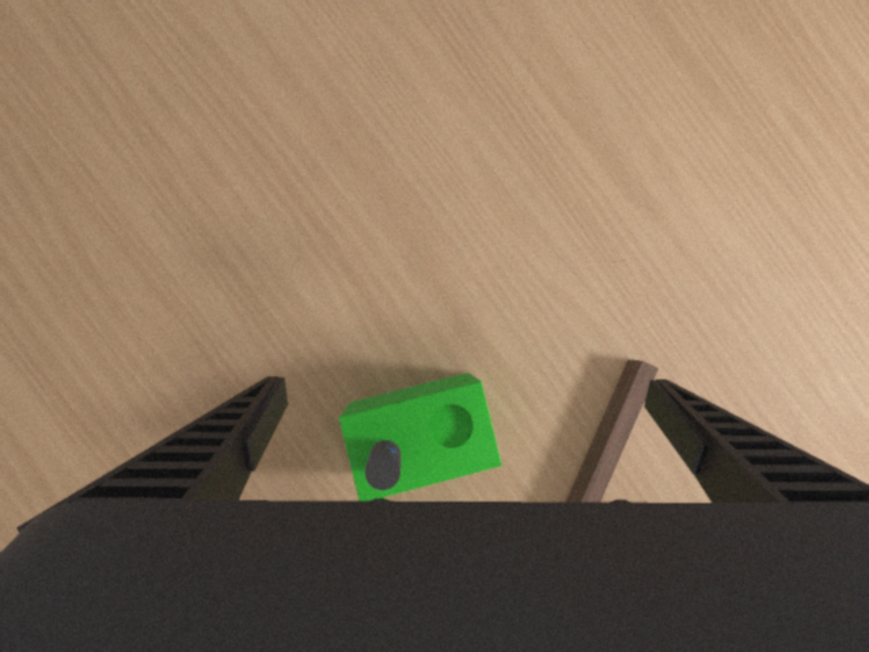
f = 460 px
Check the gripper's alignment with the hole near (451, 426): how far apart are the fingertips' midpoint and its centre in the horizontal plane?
0.038 metres
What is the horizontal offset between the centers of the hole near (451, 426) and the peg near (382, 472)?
0.040 metres
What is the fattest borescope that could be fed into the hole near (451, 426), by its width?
0.025 metres
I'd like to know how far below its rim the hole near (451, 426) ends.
0.006 metres
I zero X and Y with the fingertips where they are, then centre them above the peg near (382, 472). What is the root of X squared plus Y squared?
0.060 metres
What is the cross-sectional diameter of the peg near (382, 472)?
0.018 metres
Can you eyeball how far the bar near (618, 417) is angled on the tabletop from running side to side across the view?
65°
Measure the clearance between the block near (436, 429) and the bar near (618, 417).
0.069 metres
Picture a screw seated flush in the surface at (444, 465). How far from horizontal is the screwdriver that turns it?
90°
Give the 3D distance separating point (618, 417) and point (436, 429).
0.126 metres
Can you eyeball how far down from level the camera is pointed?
86°
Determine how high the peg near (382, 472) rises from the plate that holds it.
0.031 metres
